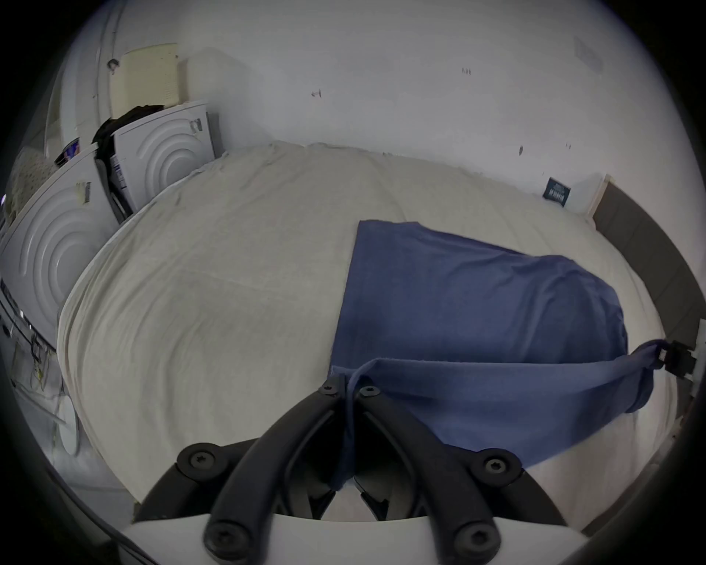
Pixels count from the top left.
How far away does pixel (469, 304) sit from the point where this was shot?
9.3 in
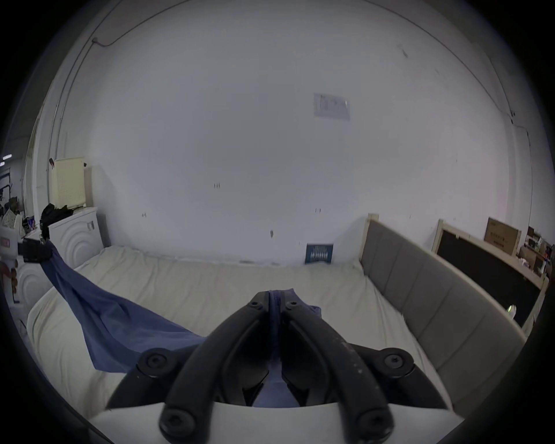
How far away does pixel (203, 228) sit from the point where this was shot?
39.2 in
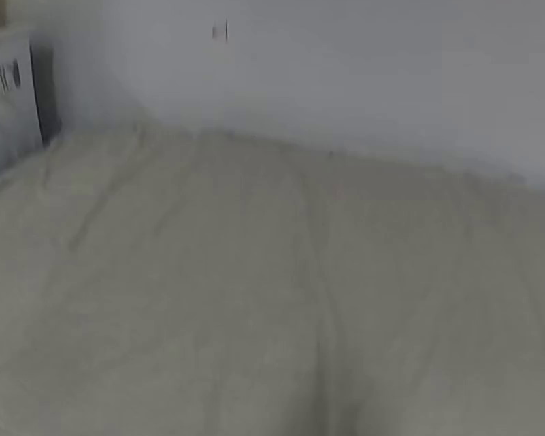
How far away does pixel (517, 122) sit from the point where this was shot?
32.5 in
